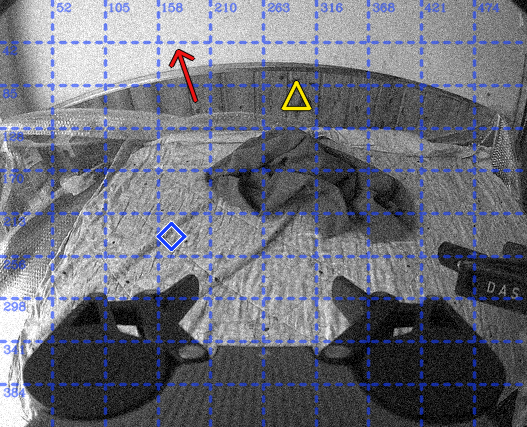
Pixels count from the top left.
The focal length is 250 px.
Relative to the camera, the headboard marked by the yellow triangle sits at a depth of 623 mm.
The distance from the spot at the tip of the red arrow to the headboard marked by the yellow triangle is 353 mm.
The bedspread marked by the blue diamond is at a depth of 461 mm.
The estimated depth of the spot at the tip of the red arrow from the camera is 508 mm.
